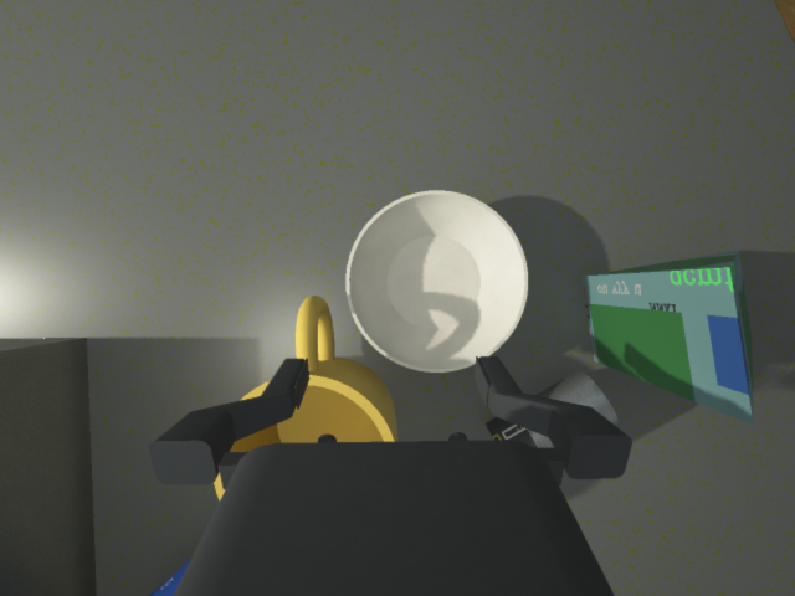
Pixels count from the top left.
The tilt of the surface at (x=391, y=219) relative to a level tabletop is 53°.
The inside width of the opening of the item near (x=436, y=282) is 9 centimeters.
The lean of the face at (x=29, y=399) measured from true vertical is 0°.
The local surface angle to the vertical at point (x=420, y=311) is 90°.
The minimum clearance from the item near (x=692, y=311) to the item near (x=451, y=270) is 4 centimeters.
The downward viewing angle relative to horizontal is 88°.
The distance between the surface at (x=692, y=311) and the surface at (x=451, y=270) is 11 centimeters.
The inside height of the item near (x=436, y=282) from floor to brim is 2 centimeters.
